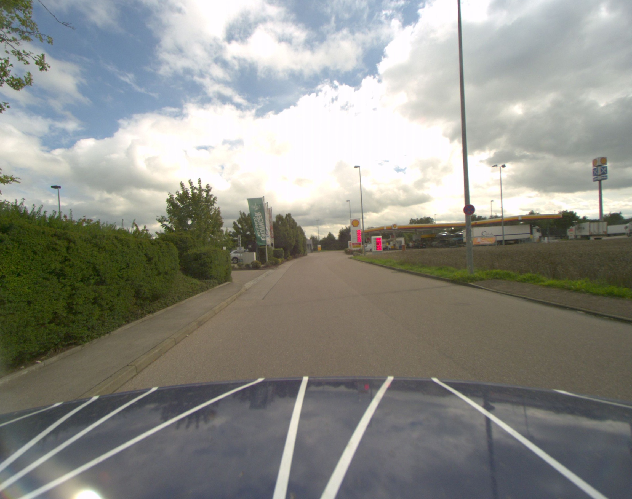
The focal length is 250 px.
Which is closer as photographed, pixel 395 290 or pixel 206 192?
pixel 395 290

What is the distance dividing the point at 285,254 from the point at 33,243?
99.4 ft

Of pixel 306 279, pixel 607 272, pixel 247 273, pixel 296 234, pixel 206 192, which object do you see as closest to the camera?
pixel 607 272

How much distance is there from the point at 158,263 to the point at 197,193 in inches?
715

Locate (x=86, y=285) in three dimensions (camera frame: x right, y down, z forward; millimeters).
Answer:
(-3521, 544, 3694)

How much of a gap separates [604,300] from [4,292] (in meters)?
10.6

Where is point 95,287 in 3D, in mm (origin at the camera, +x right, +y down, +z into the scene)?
(-3605, 619, 3937)

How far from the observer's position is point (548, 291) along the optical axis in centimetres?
737

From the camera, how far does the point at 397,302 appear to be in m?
7.39

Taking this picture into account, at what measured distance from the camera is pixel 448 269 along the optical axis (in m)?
12.4

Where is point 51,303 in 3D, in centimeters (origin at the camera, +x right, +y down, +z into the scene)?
(-348, 70, 314)

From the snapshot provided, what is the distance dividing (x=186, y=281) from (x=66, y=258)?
5.14 m

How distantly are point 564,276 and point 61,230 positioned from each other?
12355 mm

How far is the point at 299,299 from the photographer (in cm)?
836

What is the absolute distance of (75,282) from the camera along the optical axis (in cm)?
350

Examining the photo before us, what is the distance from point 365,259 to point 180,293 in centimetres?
2171

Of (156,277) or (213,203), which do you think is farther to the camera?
(213,203)

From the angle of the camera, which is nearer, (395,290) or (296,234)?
(395,290)

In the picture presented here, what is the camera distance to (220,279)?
10004mm

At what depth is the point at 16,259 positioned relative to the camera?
274 centimetres

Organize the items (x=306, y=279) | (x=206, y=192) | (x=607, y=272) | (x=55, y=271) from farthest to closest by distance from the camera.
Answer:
(x=206, y=192) > (x=306, y=279) > (x=607, y=272) > (x=55, y=271)

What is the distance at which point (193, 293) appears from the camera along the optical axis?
25.3 ft

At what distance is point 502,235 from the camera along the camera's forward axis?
171 feet
